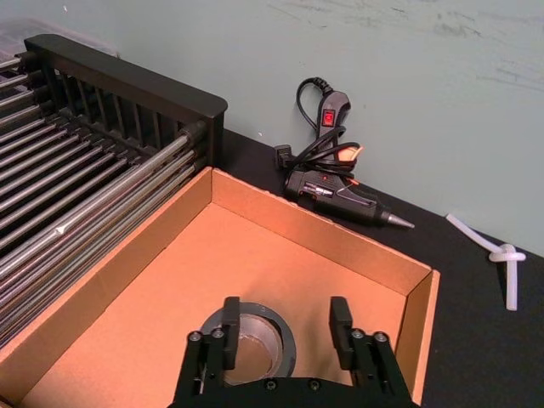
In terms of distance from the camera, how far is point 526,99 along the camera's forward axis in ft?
0.816

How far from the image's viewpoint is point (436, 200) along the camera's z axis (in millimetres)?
333

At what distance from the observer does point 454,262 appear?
0.302 meters

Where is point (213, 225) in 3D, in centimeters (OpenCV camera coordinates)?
(-5.3, 1.5, 29.4)

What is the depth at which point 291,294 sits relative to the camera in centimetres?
25.6

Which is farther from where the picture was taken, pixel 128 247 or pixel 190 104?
pixel 190 104

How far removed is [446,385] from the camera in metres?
0.224

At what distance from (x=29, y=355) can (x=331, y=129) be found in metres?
0.268

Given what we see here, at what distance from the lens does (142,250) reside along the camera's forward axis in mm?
241

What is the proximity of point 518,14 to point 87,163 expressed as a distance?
0.366 metres

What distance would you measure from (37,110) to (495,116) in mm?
427

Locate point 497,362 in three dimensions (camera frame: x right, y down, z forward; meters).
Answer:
(0.162, 0.111, 0.240)

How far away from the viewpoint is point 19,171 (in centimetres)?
29.4

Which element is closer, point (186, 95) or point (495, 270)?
point (186, 95)

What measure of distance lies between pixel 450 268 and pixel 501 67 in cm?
16.6

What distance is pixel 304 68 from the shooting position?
31.6 centimetres

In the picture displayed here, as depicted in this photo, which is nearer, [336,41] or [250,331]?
[250,331]
